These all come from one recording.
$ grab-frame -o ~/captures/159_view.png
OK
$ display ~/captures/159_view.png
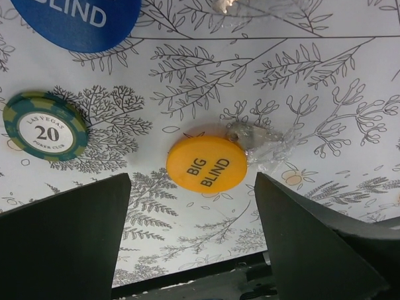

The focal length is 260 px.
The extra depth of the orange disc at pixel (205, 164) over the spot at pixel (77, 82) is 3.2 cm.
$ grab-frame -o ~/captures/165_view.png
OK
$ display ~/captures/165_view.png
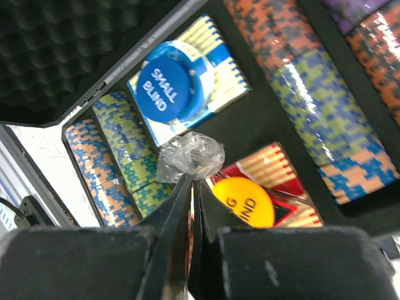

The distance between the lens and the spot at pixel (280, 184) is 17.7 cm.
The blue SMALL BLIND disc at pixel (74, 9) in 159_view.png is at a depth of 9.8 cm.
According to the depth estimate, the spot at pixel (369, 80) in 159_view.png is 13.1 cm from the camera.
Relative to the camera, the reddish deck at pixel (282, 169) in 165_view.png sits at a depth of 17.5 cm.
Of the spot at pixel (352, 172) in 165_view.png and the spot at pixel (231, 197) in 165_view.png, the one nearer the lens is the spot at pixel (352, 172) in 165_view.png.
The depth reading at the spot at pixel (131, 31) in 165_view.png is 21.9 cm.
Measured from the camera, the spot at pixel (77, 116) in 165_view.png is 27.2 cm away.
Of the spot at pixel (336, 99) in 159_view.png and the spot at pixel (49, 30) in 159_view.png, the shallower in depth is the spot at pixel (49, 30) in 159_view.png.
